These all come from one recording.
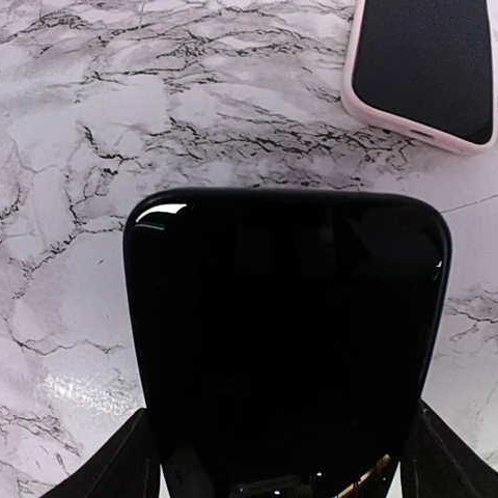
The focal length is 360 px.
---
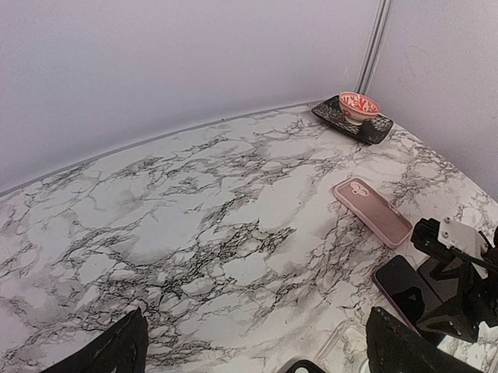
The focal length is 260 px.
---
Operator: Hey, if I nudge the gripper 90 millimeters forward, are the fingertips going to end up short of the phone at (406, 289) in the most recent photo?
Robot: yep
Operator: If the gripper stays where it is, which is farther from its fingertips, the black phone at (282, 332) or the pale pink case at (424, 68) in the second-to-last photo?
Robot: pale pink case
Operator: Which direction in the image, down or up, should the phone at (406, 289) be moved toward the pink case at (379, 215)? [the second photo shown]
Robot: up
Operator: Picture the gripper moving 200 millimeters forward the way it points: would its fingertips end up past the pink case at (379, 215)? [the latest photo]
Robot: nope
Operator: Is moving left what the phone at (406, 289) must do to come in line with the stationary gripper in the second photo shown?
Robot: yep
